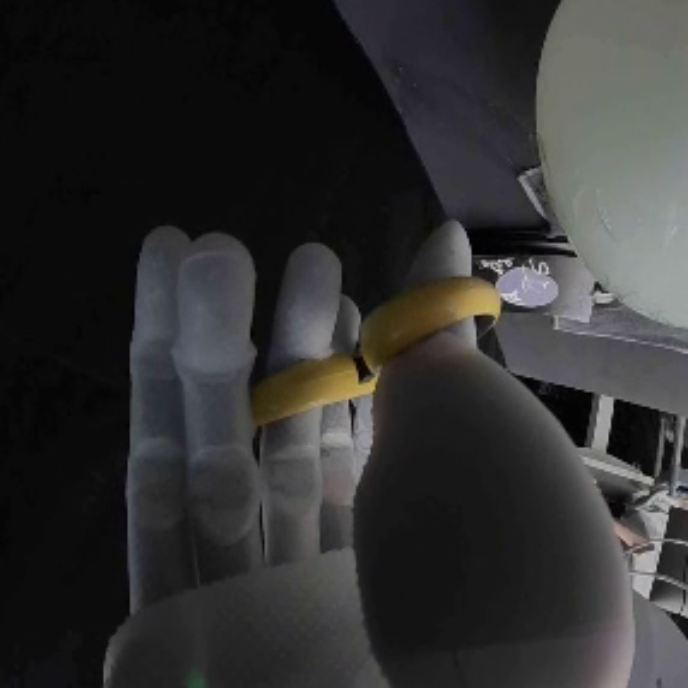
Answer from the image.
The surface at (333, 39) is at a depth of 23.4 centimetres.
Between the surface at (540, 287) and the surface at (460, 119), the one closer to the camera is the surface at (460, 119).
Measured from the camera, the surface at (612, 304) is 33.3 centimetres away.
